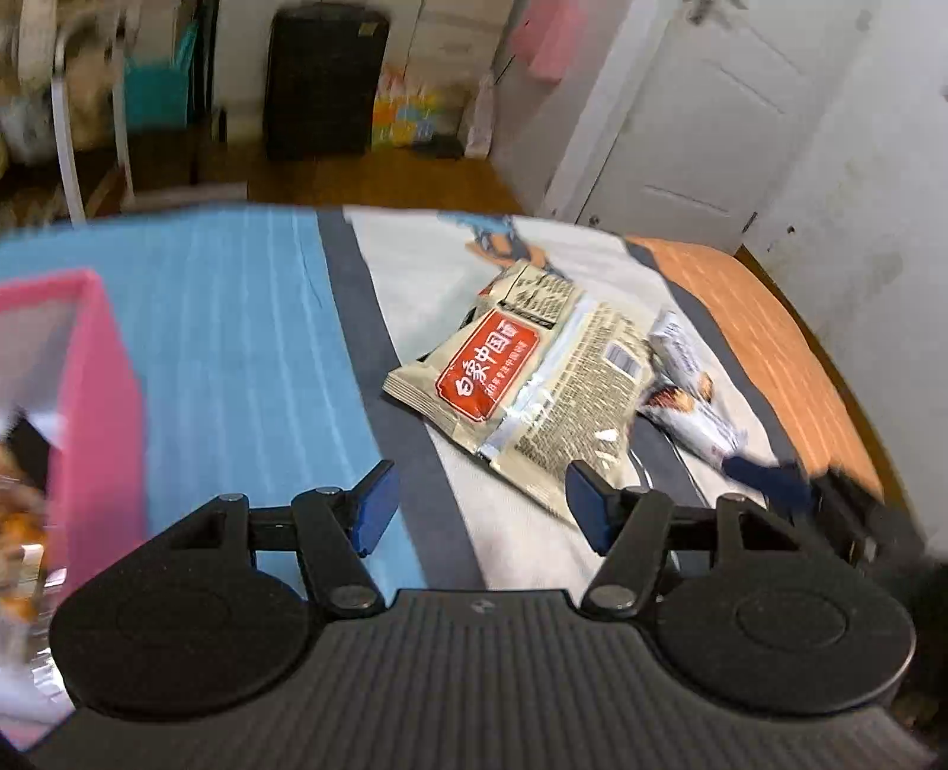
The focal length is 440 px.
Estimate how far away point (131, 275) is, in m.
0.276
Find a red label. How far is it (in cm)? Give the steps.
Location: (479, 375)
Edge pixels: (462, 347), (512, 381)
Apparent span = √((512 - 462)² + (381 - 347)²) = 60 px
Actual span ≈ 3.7 cm
Depth = focal length × actual span / apparent span = 440 × 3.7 / 60 = 27.1 cm
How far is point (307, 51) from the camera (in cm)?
96.4
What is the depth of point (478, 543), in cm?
23.7
